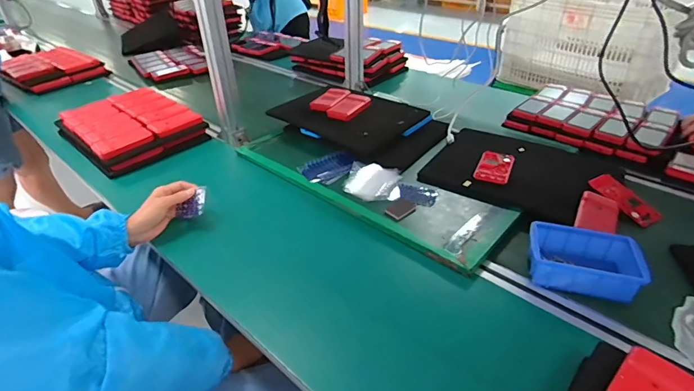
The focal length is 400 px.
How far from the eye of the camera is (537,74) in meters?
2.067

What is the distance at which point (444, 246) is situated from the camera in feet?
2.178

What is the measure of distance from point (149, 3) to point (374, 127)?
71.60 inches

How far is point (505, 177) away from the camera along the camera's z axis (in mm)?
795

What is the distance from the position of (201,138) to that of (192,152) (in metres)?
0.044

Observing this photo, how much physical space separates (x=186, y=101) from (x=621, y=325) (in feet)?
4.212

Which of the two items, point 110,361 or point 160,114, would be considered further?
point 160,114

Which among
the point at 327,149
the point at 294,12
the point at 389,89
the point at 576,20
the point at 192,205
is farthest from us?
the point at 294,12

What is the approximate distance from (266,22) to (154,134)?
56.35 inches

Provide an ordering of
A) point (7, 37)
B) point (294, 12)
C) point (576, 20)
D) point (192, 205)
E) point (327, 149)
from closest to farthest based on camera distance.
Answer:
point (192, 205) < point (327, 149) < point (7, 37) < point (576, 20) < point (294, 12)

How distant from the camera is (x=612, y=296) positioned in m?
0.577

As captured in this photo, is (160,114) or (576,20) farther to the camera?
(576,20)

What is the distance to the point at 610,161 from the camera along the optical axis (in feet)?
2.929

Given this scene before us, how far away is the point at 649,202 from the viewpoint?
0.767 m

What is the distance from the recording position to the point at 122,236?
0.676 metres

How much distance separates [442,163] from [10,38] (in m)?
1.858

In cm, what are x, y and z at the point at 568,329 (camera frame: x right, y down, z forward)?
(29.6, 17.8, 53.9)

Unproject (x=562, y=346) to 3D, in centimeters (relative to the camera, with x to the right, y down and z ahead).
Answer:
(27.3, 19.2, 51.4)

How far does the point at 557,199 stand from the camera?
2.550 ft

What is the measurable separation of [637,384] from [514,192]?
1.341ft

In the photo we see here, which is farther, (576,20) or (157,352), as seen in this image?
(576,20)

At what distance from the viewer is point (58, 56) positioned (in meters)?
1.469

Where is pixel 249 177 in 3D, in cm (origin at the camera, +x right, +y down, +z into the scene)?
(-22.7, -4.3, 94.6)
